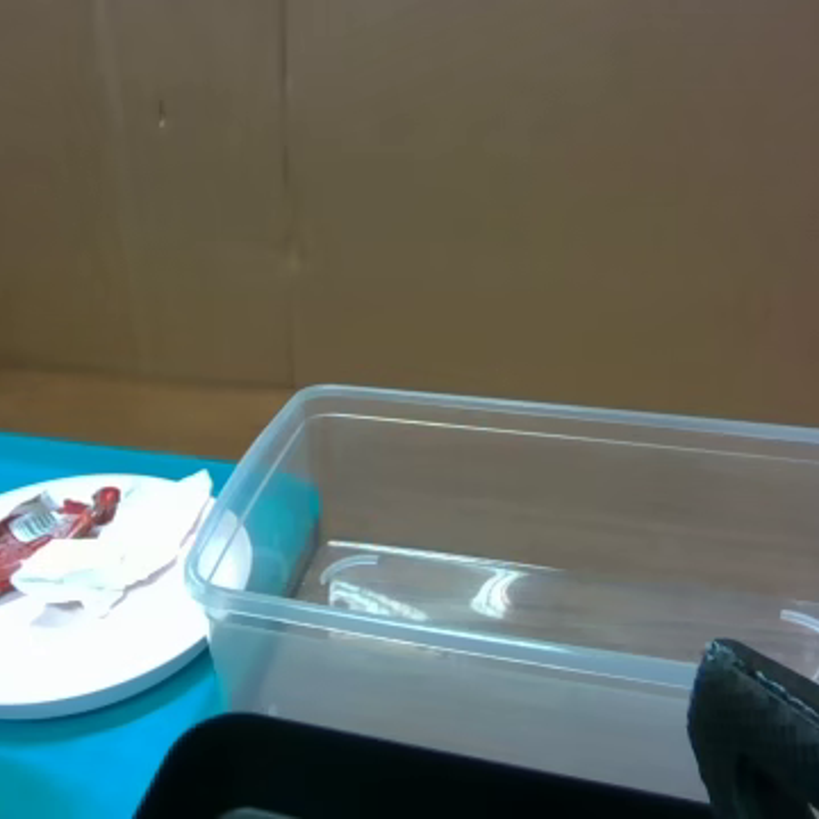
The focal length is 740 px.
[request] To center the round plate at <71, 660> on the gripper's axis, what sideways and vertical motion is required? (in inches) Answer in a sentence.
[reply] The in-plane displacement from the gripper axis to the round plate at <71, 660> amounts to 4.9 inches left and 7.1 inches down.
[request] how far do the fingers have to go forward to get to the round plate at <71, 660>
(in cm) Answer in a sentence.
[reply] The forward offset of the round plate at <71, 660> from the gripper's fingertips along the approach axis is 19.1 centimeters.
